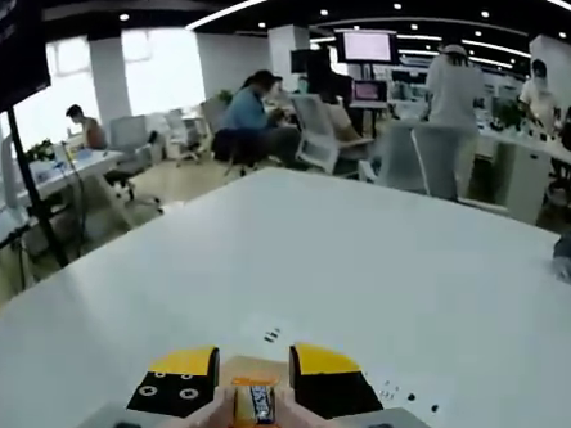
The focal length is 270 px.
From where this photo was taken, how far away is the spot at pixel (43,226) (cm)? 61
Give the depth of the spot at pixel (486,282) relative to the camera. [cm] 38
what is distance of the spot at pixel (228,189) to the camera
[cm] 83
